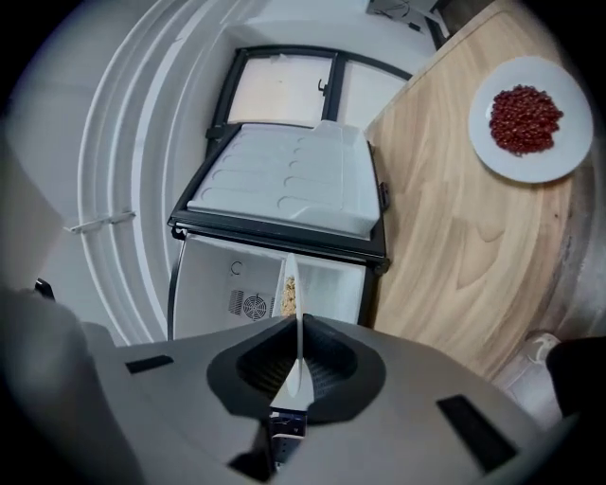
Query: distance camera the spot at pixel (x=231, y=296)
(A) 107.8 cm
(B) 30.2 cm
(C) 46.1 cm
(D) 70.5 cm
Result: (C) 46.1 cm
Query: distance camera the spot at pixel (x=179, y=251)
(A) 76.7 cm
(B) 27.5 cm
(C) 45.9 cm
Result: (B) 27.5 cm
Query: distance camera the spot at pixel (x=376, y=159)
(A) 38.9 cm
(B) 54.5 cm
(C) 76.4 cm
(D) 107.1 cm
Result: (A) 38.9 cm
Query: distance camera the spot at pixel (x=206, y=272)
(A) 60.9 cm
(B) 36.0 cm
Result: (B) 36.0 cm
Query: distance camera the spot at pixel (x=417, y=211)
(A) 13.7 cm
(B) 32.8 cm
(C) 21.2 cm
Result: (C) 21.2 cm
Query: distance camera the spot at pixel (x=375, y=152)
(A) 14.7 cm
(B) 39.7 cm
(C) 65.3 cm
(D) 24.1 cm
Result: (B) 39.7 cm
